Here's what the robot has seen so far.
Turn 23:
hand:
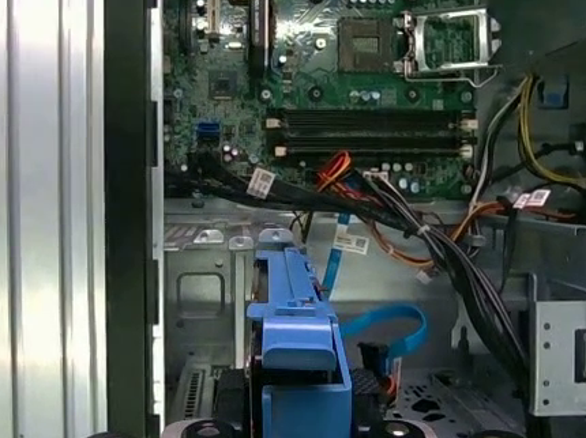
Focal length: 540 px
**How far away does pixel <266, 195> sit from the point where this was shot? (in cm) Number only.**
34.7

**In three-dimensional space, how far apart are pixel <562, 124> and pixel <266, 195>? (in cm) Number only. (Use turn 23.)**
26.2

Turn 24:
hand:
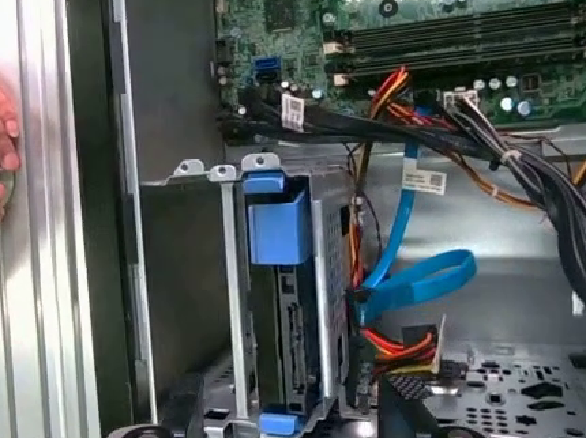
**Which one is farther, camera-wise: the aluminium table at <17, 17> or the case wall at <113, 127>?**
aluminium table

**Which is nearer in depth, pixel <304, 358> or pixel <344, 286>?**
pixel <304, 358>

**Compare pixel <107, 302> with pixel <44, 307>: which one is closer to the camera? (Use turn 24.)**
pixel <107, 302>

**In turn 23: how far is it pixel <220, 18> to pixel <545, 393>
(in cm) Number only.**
31.9

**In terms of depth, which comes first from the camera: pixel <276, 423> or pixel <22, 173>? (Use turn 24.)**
pixel <276, 423>

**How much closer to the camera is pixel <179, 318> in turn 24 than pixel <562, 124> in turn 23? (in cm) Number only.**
13.6

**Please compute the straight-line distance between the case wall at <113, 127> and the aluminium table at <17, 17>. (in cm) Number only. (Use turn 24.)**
29.7

